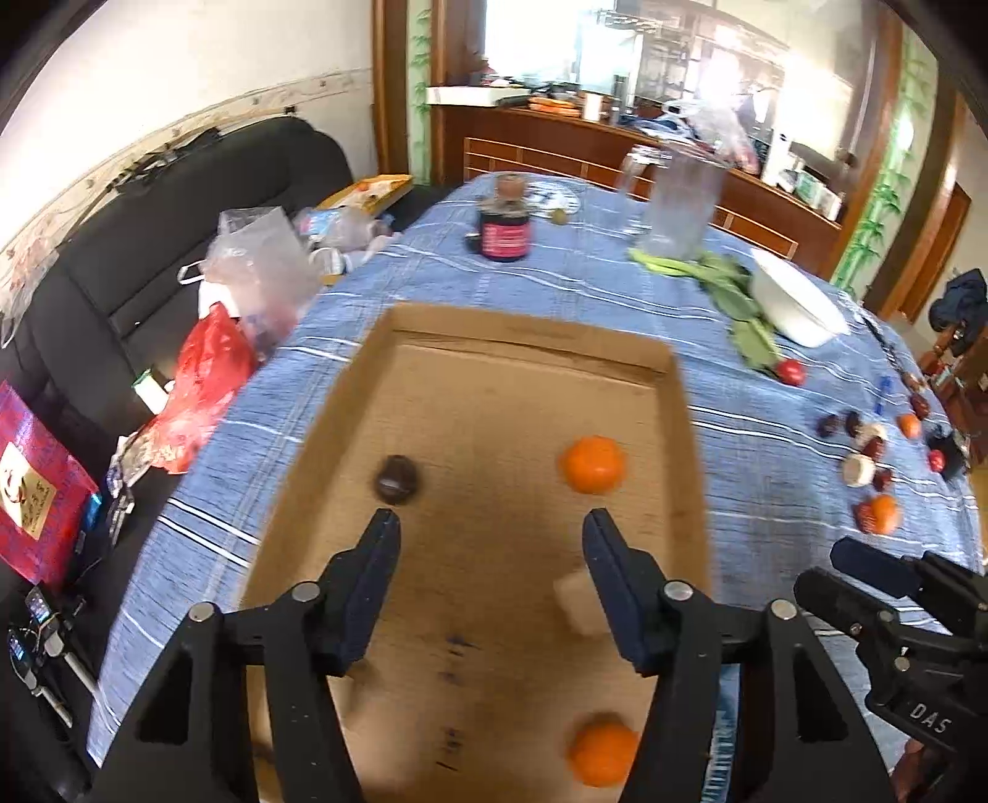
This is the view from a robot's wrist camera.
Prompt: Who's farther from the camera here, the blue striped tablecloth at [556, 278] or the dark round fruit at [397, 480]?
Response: The blue striped tablecloth.

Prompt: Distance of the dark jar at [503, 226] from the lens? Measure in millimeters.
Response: 332 mm.

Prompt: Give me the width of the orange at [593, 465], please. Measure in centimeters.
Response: 3.8 cm.

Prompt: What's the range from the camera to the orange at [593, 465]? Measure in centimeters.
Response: 19.4 cm.

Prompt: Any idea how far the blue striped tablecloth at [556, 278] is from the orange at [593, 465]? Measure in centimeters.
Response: 22.0 cm.

